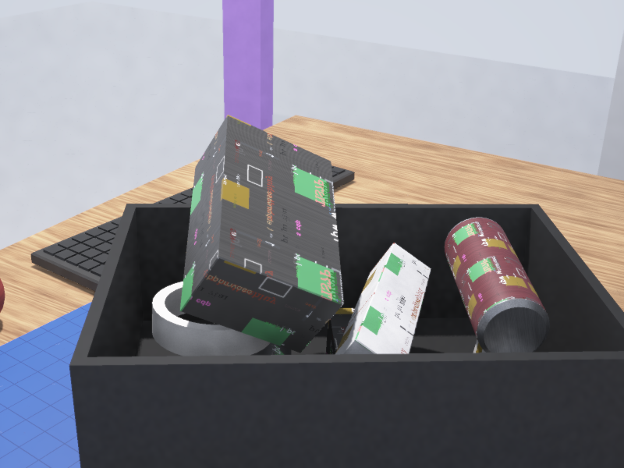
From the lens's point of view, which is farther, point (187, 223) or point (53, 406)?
point (187, 223)

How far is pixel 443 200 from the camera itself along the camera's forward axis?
1105 millimetres

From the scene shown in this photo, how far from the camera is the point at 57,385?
27.69 inches

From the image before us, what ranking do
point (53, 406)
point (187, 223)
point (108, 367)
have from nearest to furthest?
point (108, 367), point (53, 406), point (187, 223)

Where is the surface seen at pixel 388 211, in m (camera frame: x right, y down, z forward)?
(0.070, -0.020, 0.765)

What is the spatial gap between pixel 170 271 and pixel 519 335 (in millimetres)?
333

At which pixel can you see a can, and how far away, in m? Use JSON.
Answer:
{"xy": [495, 288], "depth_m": 0.609}

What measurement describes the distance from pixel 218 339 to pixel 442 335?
26.8 cm

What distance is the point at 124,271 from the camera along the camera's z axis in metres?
0.683

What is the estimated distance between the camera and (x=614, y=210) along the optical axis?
1092mm

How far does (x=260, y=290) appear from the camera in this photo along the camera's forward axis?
0.569 meters

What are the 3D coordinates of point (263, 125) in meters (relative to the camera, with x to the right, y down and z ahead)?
(-0.139, -0.310, 2.380)

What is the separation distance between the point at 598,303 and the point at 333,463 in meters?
0.231

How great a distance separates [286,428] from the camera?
552mm

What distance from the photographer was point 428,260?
0.789 m

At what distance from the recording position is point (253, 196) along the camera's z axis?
0.611m

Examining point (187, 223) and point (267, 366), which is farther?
point (187, 223)

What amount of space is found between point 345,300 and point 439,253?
10.1 cm
